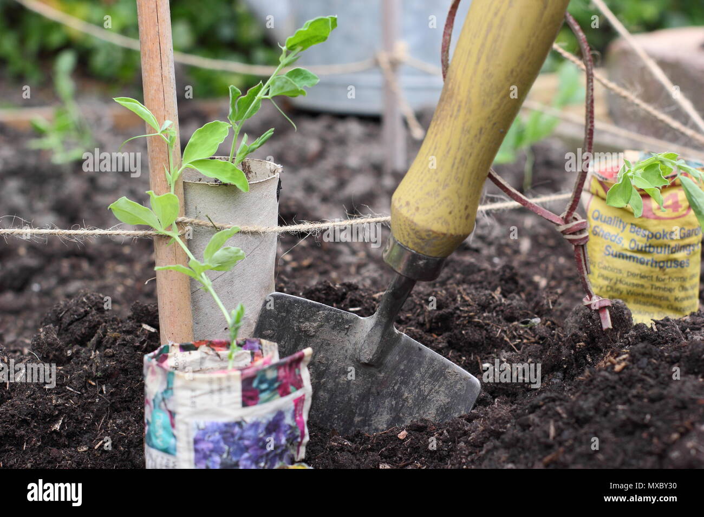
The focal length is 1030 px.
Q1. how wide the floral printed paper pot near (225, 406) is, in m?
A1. 0.055 m

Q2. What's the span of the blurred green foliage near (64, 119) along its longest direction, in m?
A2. 0.093 m

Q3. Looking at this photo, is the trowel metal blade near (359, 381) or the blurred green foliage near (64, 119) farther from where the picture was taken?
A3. The blurred green foliage

